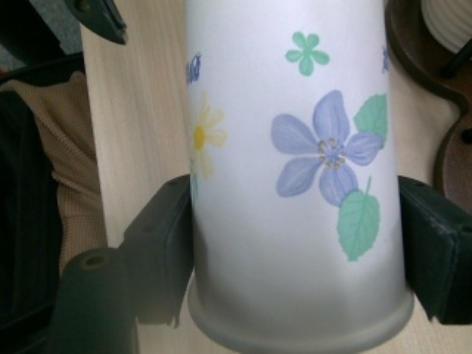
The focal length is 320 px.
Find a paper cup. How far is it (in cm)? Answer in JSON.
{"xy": [298, 291], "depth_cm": 5.9}
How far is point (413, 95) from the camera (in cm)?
18.2
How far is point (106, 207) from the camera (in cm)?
18.4
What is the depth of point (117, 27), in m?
0.085
